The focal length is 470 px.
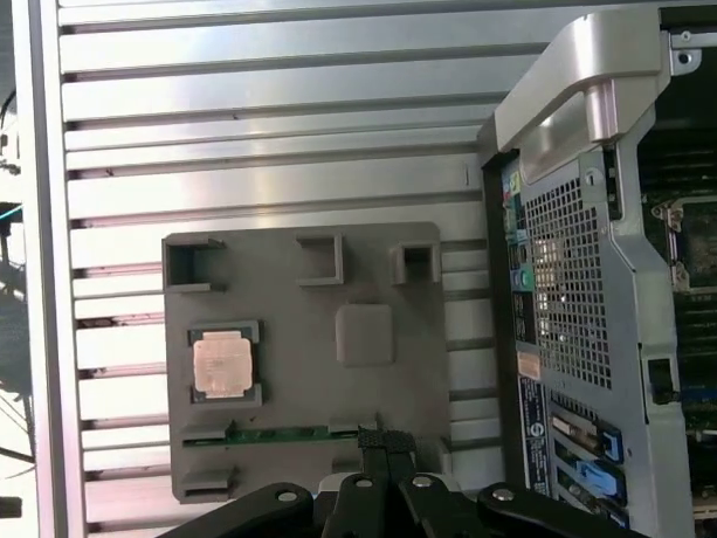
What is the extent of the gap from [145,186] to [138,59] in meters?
0.10

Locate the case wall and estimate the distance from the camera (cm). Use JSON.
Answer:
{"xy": [569, 280], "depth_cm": 26.4}

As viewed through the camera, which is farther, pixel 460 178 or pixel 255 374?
pixel 460 178

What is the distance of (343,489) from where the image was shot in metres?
0.11

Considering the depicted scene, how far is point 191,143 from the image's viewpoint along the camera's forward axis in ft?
1.22

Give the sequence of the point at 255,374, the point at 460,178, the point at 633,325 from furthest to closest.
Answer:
the point at 460,178 > the point at 255,374 > the point at 633,325

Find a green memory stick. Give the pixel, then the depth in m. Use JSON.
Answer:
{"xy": [283, 433], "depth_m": 0.346}

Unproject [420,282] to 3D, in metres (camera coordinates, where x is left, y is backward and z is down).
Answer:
(-0.048, -0.362, 0.011)

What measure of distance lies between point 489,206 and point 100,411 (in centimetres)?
34.3

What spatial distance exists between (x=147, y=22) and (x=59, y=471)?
1.198 ft

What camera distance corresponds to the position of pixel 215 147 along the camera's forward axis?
0.37 metres

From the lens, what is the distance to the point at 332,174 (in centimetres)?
37.2

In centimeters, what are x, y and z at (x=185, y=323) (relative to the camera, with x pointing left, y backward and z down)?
(13.4, -35.7, 4.2)

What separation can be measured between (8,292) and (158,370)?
1090 mm

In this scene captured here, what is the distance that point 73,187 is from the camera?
0.36 meters

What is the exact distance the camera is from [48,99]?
368mm

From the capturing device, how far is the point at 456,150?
376mm

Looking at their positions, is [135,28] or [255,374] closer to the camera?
[255,374]

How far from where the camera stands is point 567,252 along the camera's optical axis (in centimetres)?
26.3
